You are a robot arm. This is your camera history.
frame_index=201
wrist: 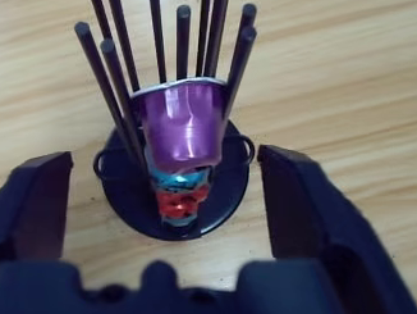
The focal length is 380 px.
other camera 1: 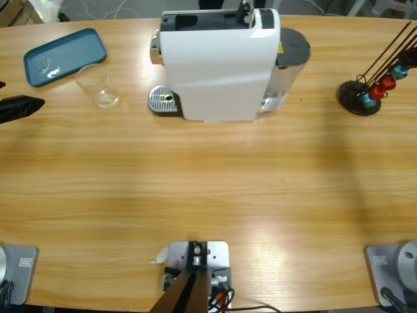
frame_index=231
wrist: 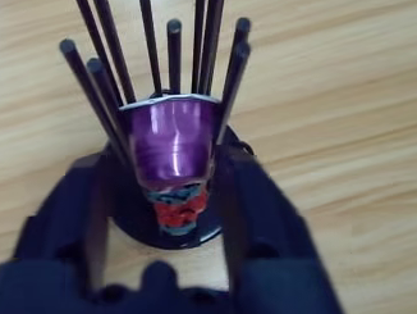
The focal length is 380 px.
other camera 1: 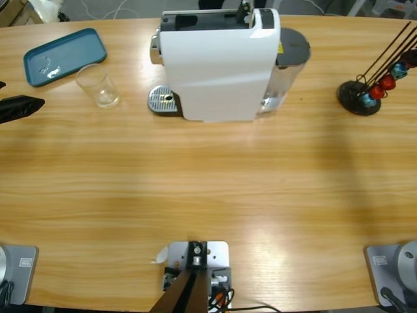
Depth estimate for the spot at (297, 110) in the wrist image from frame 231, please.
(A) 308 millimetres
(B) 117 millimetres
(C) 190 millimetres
(A)
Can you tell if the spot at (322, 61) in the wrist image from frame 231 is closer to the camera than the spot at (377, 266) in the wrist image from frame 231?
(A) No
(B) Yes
(A)
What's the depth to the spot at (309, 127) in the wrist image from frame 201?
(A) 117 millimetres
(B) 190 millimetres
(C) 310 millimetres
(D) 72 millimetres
(C)
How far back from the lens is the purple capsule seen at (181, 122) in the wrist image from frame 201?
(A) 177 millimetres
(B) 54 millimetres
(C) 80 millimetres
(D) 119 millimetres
(D)
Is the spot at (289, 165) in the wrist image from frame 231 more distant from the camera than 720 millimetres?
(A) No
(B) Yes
(A)
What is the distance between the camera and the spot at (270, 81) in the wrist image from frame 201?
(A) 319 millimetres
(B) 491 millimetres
(A)
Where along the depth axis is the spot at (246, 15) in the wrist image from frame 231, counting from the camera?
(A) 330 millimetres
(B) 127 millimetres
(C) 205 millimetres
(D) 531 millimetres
(A)
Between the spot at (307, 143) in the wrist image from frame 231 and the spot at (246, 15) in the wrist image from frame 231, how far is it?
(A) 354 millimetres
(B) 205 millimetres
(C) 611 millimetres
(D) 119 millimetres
(D)
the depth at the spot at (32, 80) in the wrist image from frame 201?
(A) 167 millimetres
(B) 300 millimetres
(B)
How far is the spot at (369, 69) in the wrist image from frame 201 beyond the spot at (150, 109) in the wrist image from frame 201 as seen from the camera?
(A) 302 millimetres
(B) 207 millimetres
(B)
